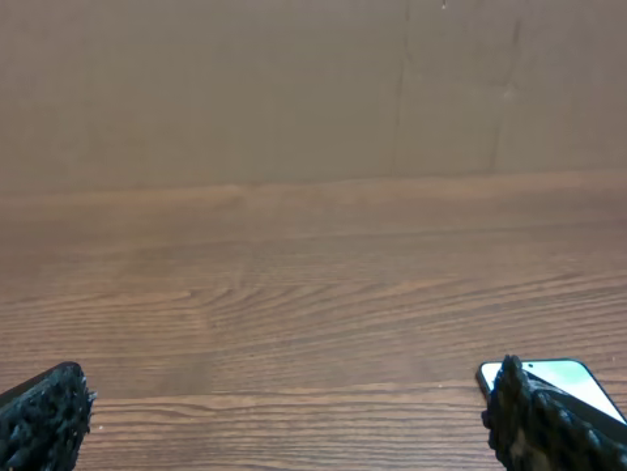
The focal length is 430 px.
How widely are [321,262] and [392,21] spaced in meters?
0.32

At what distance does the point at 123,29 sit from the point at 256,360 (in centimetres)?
43.9

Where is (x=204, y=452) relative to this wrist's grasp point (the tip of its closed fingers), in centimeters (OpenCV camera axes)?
(-6.3, 10.0, 16.4)

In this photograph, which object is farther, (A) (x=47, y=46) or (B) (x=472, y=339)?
(A) (x=47, y=46)

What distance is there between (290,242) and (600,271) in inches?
12.12

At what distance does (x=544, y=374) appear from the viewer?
0.30 m

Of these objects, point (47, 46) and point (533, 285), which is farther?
point (47, 46)

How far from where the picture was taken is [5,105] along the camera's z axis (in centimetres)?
54.2

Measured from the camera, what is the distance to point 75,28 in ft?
1.66

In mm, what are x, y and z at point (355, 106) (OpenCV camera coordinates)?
(57, -174, 577)

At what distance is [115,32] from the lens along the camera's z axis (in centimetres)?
51.1

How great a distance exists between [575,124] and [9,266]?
2.440ft

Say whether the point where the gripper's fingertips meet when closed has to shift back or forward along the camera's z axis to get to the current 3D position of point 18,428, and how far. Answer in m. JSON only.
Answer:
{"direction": "back", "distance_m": 0.024}

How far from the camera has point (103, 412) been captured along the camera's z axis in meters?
0.28

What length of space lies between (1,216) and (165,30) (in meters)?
0.33

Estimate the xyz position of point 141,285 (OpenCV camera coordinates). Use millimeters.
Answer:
(-168, 49, 407)

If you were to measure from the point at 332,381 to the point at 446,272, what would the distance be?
175 millimetres

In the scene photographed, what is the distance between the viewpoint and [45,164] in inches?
22.98

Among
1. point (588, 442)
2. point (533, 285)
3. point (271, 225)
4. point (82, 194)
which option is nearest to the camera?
point (588, 442)

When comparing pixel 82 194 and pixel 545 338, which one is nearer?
pixel 545 338

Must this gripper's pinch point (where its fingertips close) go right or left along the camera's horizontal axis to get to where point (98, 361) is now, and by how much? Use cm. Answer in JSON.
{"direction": "left", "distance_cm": 16.3}

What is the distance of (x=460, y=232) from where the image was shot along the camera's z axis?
0.49 metres

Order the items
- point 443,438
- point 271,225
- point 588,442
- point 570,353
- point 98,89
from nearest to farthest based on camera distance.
point 588,442 < point 443,438 < point 570,353 < point 271,225 < point 98,89

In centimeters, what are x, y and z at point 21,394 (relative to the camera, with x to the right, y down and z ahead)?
(-5.2, 2.8, 7.3)

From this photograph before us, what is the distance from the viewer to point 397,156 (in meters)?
0.61

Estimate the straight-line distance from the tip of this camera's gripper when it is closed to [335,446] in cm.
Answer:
19.4

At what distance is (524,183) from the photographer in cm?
59.6
